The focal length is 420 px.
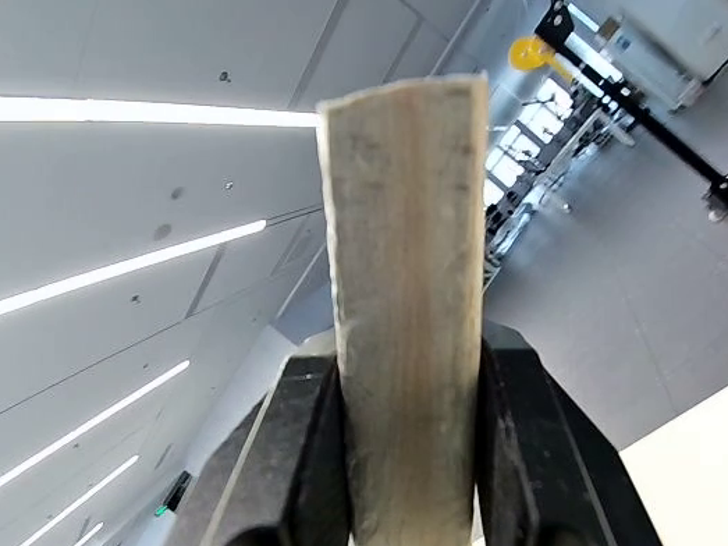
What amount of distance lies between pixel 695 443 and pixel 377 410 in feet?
1.403

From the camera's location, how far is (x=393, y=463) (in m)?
0.073

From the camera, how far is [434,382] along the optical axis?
69 millimetres

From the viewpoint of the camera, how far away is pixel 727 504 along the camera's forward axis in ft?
0.923

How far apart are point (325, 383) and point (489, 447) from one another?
0.030 m

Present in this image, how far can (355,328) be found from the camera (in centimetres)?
6.9

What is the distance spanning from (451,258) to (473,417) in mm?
29

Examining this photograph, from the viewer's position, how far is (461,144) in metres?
0.064

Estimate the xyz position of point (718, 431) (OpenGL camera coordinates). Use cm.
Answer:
(31.2, -13.8, -33.4)

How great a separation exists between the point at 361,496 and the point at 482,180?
0.060 meters

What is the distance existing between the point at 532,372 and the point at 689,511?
1.233 ft

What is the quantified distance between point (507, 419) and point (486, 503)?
19 millimetres

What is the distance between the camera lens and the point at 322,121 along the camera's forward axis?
0.066 meters

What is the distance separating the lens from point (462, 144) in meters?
0.064

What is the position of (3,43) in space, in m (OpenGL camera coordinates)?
(-1.396, 0.884, -1.839)

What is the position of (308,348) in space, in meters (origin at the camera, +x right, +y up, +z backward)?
(-0.010, -0.014, -0.080)

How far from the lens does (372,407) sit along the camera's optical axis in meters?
0.071

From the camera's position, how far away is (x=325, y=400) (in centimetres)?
6.9
